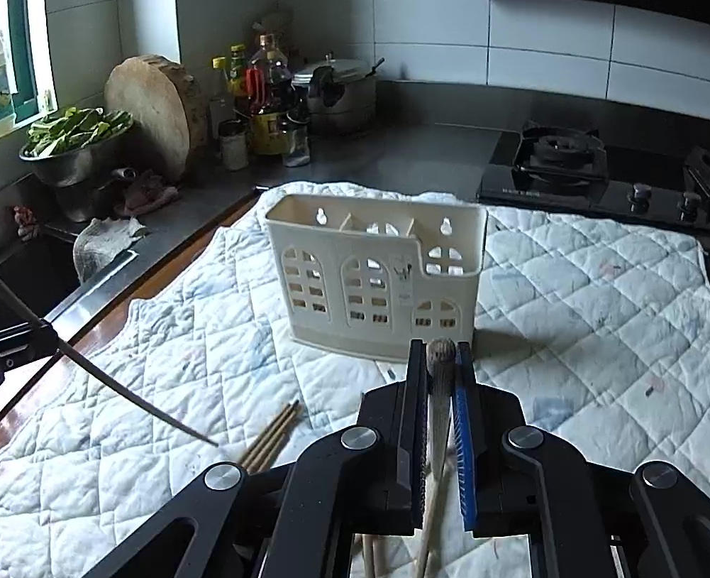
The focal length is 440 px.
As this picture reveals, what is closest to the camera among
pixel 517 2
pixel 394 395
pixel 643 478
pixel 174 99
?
pixel 643 478

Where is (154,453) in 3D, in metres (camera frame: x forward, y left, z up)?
(0.366, 0.195, -0.157)

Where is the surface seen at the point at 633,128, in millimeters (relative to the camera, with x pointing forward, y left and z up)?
(930, -731, 420)

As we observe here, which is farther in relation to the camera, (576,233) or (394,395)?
(576,233)

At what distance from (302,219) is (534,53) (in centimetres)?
91.6

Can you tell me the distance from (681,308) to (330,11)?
1.209m

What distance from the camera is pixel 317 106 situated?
1.036 m

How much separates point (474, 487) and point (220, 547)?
0.140 ft

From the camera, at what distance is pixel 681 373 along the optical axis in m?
0.357

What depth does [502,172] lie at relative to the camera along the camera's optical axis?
2.795ft

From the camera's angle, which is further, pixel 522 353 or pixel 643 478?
pixel 522 353

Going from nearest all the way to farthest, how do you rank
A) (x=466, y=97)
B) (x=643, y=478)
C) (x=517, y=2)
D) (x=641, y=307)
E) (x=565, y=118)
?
(x=643, y=478)
(x=641, y=307)
(x=517, y=2)
(x=565, y=118)
(x=466, y=97)

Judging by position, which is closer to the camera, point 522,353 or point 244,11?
point 522,353

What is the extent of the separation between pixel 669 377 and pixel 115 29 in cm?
142.0

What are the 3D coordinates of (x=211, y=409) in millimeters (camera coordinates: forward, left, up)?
(405, 144, -119)

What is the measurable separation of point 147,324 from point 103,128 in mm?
506

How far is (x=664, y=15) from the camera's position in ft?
2.406

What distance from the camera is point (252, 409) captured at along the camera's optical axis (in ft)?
1.316

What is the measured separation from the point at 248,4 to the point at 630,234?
1159 mm

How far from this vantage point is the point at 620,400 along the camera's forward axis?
1.161 ft

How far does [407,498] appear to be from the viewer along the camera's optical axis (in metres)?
0.066

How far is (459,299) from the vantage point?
0.379 meters

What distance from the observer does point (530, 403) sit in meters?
0.371
